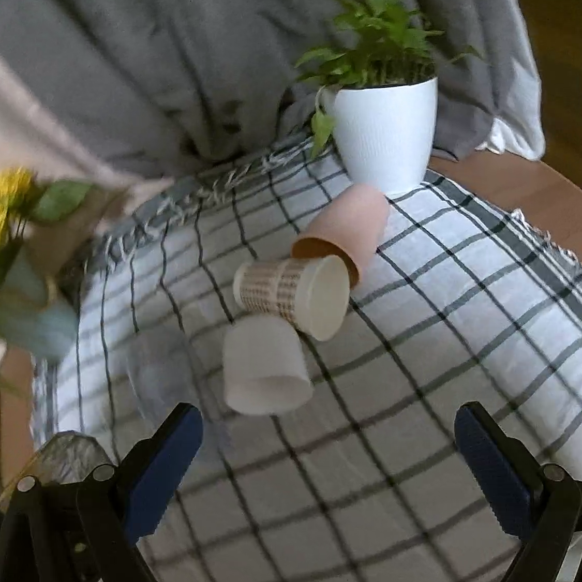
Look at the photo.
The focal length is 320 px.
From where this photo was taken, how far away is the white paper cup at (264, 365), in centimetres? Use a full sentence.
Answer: The white paper cup at (264, 365) lies at roughly 21.7 centimetres from the camera.
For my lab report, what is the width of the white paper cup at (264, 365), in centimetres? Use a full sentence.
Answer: Width-wise, the white paper cup at (264, 365) comes in at 6.2 centimetres.
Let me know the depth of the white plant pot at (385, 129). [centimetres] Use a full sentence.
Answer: Relative to the camera, the white plant pot at (385, 129) sits at a depth of 29.5 centimetres.
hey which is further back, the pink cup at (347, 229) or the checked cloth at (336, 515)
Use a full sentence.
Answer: Depth comparison of the pink cup at (347, 229) and the checked cloth at (336, 515): the farther is the pink cup.
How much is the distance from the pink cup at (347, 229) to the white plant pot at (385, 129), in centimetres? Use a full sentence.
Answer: The distance separating the pink cup at (347, 229) and the white plant pot at (385, 129) is roughly 13.2 centimetres.
